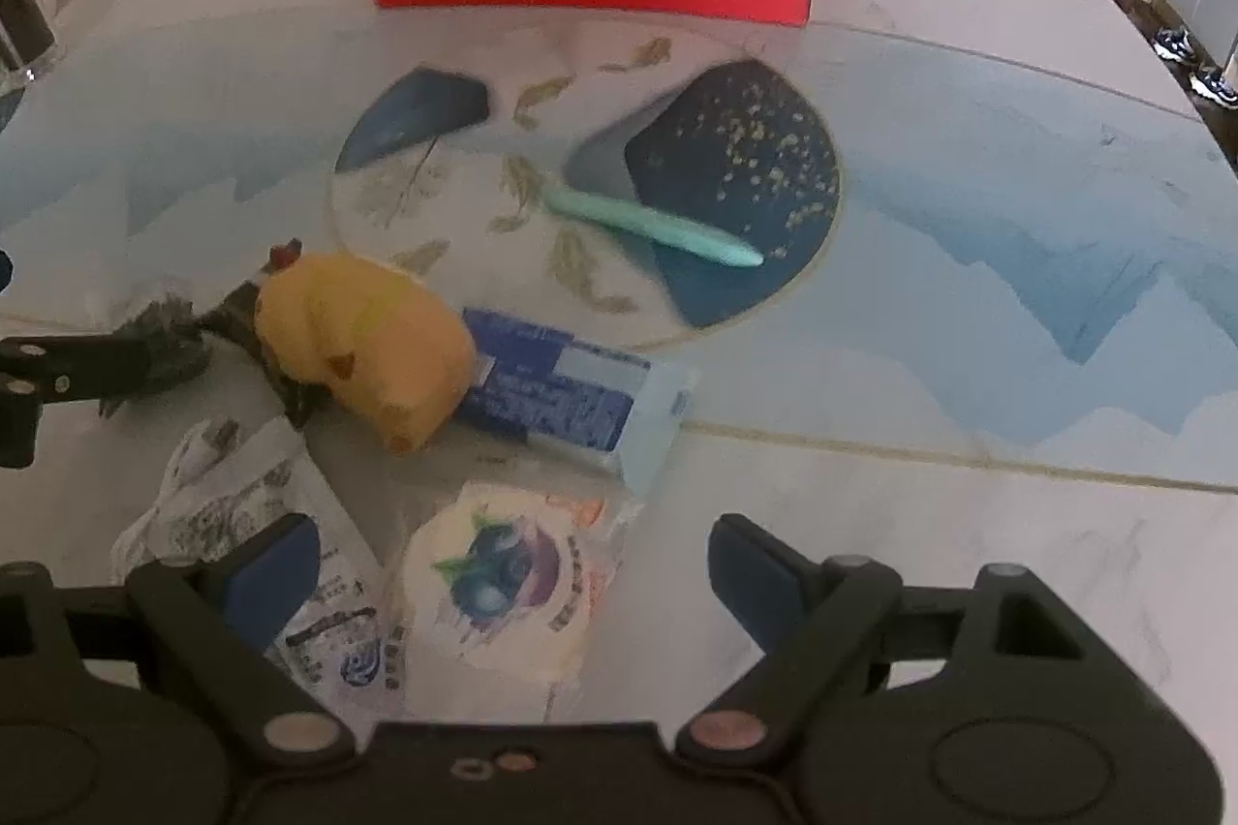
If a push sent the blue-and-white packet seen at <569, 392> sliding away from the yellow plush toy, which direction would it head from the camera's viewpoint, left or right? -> right
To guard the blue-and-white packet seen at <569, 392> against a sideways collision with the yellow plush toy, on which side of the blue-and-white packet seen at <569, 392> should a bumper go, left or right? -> left
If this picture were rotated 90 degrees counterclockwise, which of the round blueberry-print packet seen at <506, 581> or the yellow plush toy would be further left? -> the yellow plush toy
